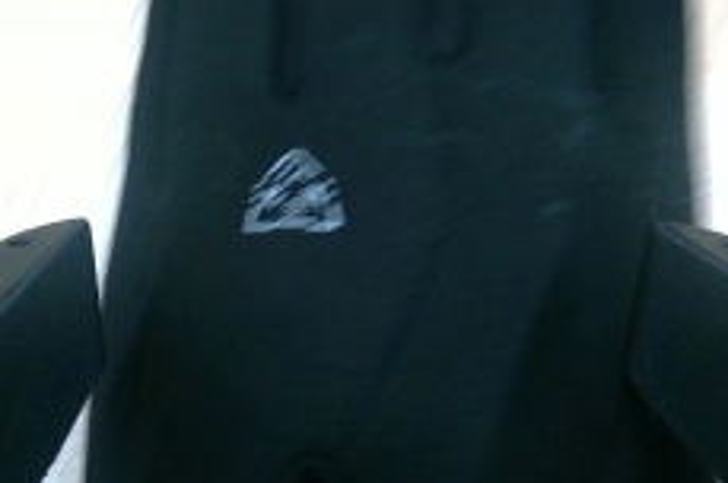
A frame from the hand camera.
If the robot must leave behind whichever item appears nearer the top of the photo, which of the glove at (408, 287) or the small grey emblem at (290, 192) does it take?
Answer:
the glove
To set a block down between the glove at (408, 287) and the small grey emblem at (290, 192) in the image, which side of the small grey emblem at (290, 192) should it go on, left or right?
Answer:
right
Shifting the glove at (408, 287) which way, left or right in the camera view, would widen the horizontal gap between it and the small grey emblem at (290, 192)?
Answer:
right
Scanning this photo from bottom to top, which do you reach first, the glove at (408, 287) or the small grey emblem at (290, 192)?
Answer:
the glove
